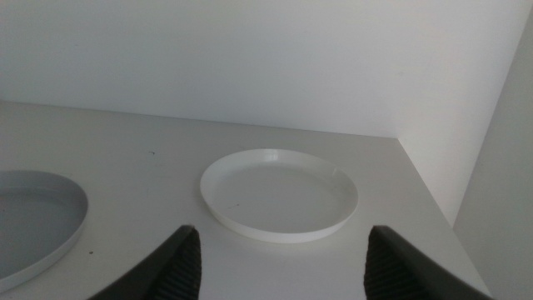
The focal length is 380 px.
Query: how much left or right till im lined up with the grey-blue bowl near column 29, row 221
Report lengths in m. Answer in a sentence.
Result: Lining my fingers up with the grey-blue bowl near column 29, row 221 takes a sideways move of 0.241 m to the left.
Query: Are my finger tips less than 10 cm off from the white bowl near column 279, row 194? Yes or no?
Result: no
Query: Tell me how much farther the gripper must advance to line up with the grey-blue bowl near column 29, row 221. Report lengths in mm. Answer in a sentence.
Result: Along where the gripper points, the separation between its tips and the grey-blue bowl near column 29, row 221 is 225 mm.
